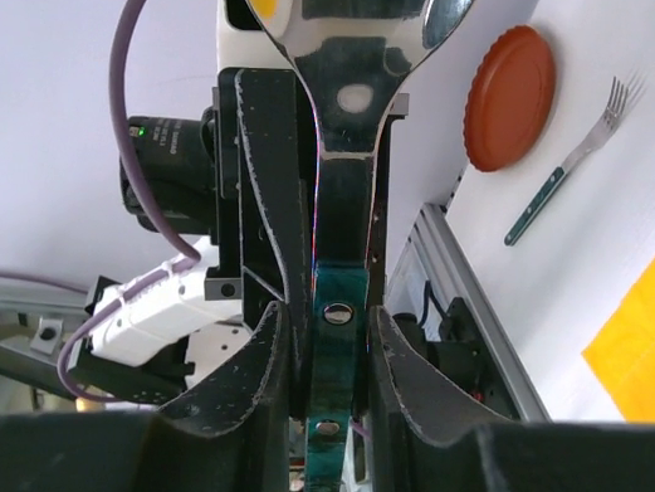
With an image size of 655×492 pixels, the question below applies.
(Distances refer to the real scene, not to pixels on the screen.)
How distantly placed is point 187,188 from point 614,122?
0.374 metres

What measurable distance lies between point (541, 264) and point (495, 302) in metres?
0.092

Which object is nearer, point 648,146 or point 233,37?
point 233,37

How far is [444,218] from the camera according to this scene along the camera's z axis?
77.3 cm

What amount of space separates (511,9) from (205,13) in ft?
1.269

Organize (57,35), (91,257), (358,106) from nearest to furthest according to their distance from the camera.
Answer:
(358,106)
(57,35)
(91,257)

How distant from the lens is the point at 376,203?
0.655 feet

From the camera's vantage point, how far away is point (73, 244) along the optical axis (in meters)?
0.804

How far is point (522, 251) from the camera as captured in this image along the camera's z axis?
0.535 metres

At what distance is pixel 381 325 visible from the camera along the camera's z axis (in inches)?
4.68

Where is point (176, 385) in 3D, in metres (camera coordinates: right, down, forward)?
(-0.148, 0.137, 0.488)

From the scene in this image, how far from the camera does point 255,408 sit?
0.245ft

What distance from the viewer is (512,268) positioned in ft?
1.806

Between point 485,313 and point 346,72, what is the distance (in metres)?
0.547

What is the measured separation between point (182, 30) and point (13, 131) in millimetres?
277

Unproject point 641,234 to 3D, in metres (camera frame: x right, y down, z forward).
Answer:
(0.251, -0.009, 0.380)

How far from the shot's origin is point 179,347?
0.497 m

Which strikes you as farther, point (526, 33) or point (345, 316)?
point (526, 33)

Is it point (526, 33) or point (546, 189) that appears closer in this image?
point (546, 189)

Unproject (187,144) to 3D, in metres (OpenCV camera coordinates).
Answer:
(-0.073, -0.053, 0.261)

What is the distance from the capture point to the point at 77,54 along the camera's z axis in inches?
24.47

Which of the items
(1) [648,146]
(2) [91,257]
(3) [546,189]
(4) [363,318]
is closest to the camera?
(4) [363,318]

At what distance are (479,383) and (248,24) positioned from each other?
1.638 ft
